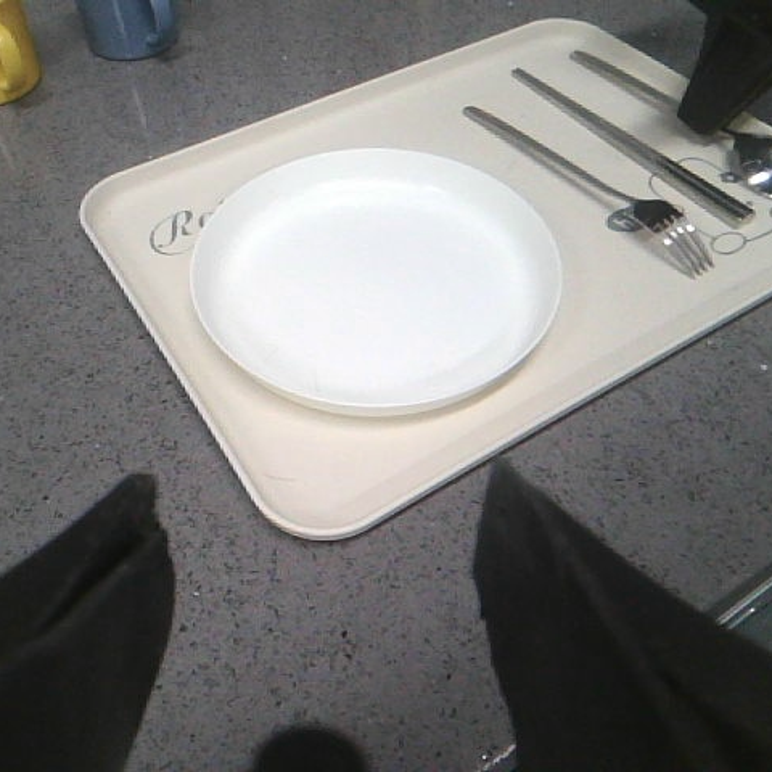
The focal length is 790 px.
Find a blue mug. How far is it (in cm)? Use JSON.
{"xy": [124, 28], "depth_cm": 53.9}
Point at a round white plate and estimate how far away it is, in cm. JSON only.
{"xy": [378, 282], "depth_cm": 40.4}
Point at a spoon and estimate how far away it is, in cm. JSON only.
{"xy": [767, 164], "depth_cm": 44.8}
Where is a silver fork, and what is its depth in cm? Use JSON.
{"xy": [657, 216], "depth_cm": 42.3}
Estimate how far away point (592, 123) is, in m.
0.486
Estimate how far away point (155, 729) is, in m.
0.271
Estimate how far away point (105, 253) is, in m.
0.413
